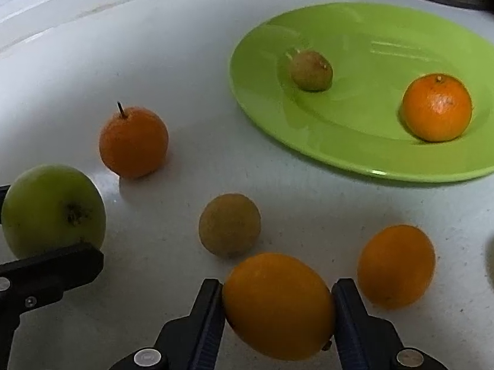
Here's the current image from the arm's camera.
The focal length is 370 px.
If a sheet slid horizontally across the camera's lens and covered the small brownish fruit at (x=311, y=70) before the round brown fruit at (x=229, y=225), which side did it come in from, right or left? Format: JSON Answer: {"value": "right"}
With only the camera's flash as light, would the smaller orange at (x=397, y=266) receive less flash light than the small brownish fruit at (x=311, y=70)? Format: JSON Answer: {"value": "no"}
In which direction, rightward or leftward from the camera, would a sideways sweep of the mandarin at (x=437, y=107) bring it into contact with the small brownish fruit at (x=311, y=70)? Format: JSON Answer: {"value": "leftward"}
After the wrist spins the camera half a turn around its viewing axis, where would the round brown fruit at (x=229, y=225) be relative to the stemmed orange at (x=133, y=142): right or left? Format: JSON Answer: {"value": "left"}
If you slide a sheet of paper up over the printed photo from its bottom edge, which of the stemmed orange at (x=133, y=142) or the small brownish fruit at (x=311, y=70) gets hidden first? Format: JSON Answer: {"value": "the stemmed orange"}
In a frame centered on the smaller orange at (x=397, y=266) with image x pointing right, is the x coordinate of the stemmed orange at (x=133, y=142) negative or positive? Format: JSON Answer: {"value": "negative"}
